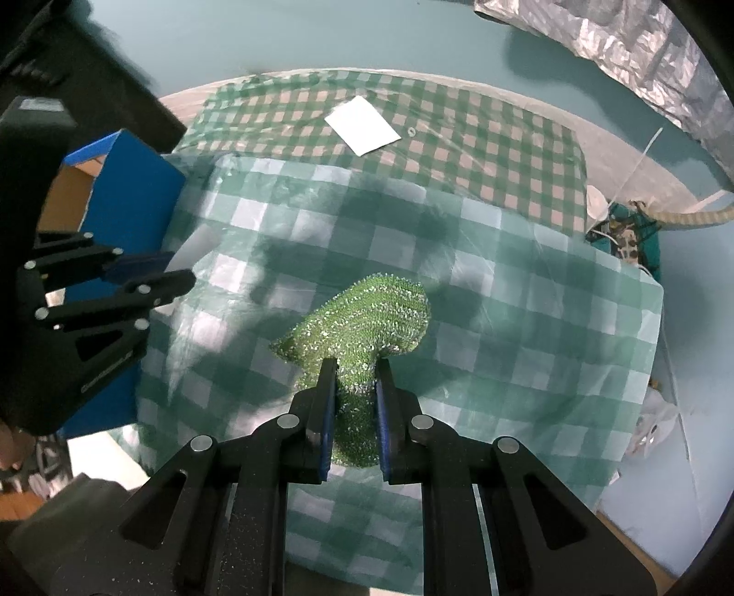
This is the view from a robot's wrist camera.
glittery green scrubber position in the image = 367,317
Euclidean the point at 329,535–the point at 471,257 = 28 cm.
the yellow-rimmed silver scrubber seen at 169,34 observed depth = No yellow-rimmed silver scrubber visible.
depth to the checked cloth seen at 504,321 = 20 cm.
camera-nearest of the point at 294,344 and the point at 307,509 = The point at 294,344.
